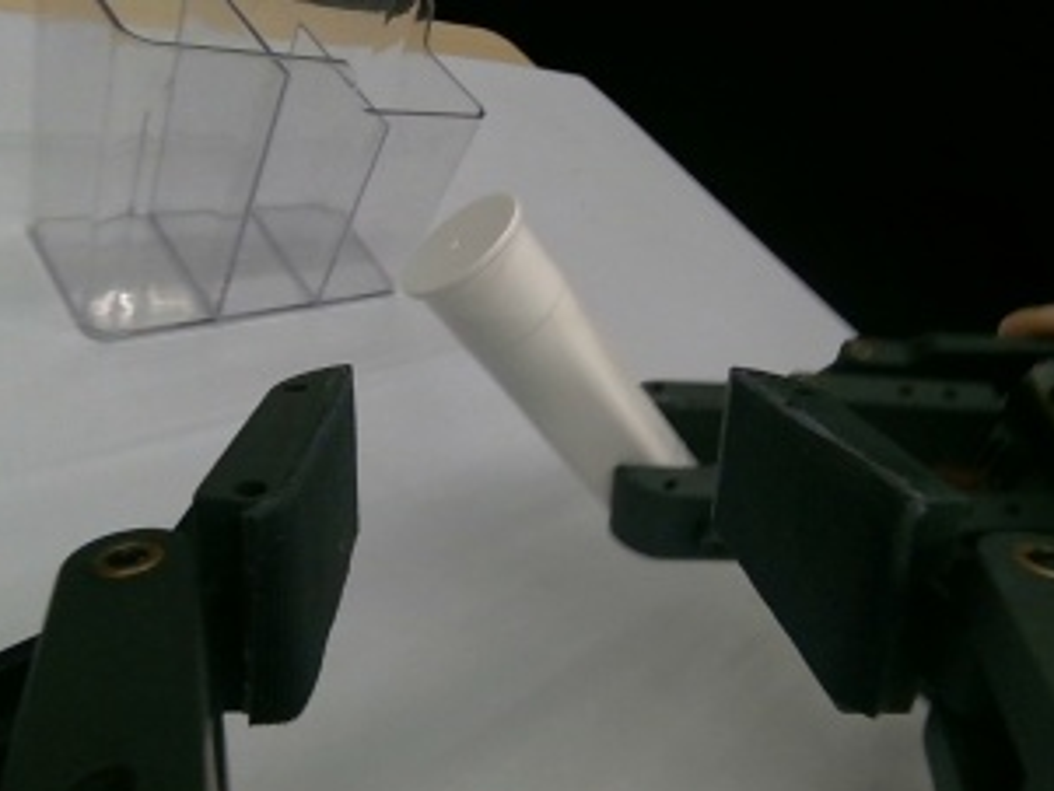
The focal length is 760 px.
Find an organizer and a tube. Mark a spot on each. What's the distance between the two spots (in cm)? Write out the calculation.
Organizer: pixel (253, 166), depth ~ 22.1 cm
Tube: pixel (541, 351), depth ~ 14.8 cm
Gap in the image plane ~ 9.9 cm
Depth gap = 22.1 - 14.8 = 7.3 cm
Straight-line distance = sqrt(gap in the image plane**2 + depth gap**2) = sqrt(9.9**2 + 7.3**2) = 12.3 cm
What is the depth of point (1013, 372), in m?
0.188
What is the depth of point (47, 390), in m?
0.221
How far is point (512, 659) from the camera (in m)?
0.233
